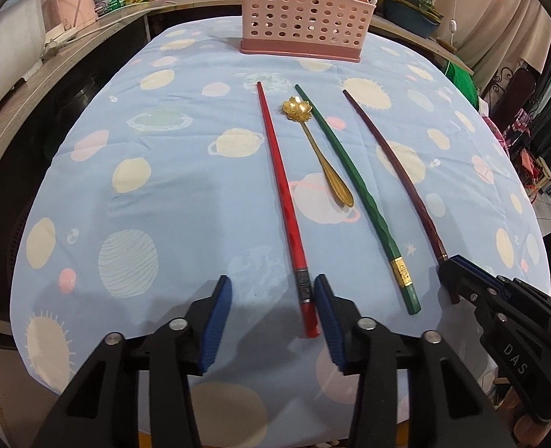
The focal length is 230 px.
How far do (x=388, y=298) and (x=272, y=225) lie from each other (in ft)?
0.296

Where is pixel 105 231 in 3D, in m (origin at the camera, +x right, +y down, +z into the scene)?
(-0.121, 0.006, 0.132)

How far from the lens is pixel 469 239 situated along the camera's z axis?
15.6cm

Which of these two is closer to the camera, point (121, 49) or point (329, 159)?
point (329, 159)

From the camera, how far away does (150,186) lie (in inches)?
5.92

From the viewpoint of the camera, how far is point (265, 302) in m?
0.125

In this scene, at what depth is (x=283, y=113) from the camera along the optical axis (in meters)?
0.196

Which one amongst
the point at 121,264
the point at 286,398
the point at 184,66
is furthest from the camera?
the point at 184,66

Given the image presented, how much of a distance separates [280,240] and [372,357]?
9.3cm

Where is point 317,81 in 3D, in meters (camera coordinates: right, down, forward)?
(0.049, -0.166, 0.229)

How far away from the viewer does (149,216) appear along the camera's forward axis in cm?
14.0

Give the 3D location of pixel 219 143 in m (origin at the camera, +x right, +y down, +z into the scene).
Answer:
(-0.045, -0.064, 0.173)

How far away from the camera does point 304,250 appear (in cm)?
14.0

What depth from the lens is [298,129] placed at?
0.188 m

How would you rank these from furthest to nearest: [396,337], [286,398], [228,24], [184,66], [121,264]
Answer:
[228,24] → [184,66] → [121,264] → [286,398] → [396,337]

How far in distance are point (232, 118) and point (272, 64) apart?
124 millimetres

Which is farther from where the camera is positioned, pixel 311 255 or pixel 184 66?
pixel 184 66

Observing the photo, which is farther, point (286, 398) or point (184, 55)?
point (184, 55)

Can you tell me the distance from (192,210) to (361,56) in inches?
14.46

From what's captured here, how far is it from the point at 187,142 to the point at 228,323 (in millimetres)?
142

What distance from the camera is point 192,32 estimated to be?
31.0 cm

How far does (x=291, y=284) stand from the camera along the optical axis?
131mm

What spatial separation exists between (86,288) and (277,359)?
133mm
